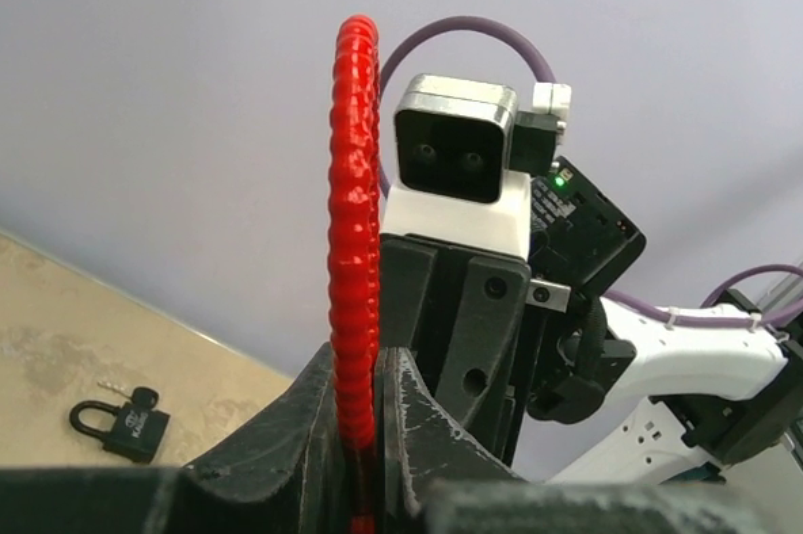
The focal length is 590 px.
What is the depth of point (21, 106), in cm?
68.5
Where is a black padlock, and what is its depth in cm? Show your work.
Location: (133, 439)
Opposite edges: (83, 401), (163, 434)
Size in the image = √((163 − 83)² + (434 − 401)²) = 87 px
True size ≈ 8.7 cm
Distance from the camera = focal length × true size / size in the image = 590 × 8.7 / 87 = 59.0 cm
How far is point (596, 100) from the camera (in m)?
0.664
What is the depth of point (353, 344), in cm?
8.6
